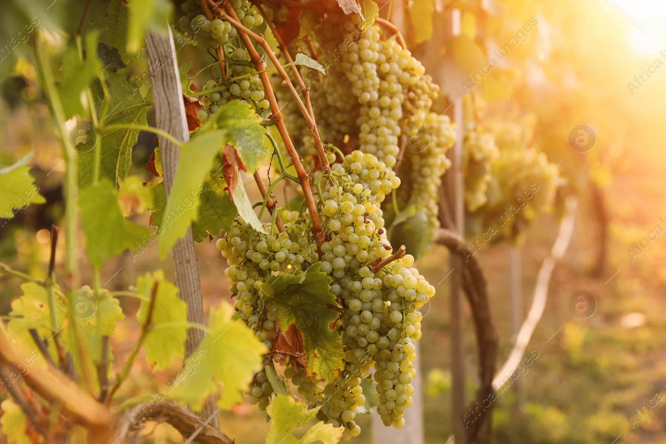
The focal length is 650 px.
### Planning a pinch grasp on the bunch of green grapes at (260, 265): how wide is it?
4.1 inches.

### Roughly how long would you say the green grape leaf at (188, 186) is?
4.6 inches.

### Give me the range from the camera to the brown vine stem at (286, 82).
30.8 inches.

### What depth would a depth sensor at the camera report for the weathered wooden stake at (169, 161)?
27.0 inches.

### Identify whichever of the bunch of green grapes at (260, 265) and the green grape leaf at (188, 186) lies farther from the camera.
The bunch of green grapes.

### Camera-to-grape stem at (66, 157) range?
20.0 inches.

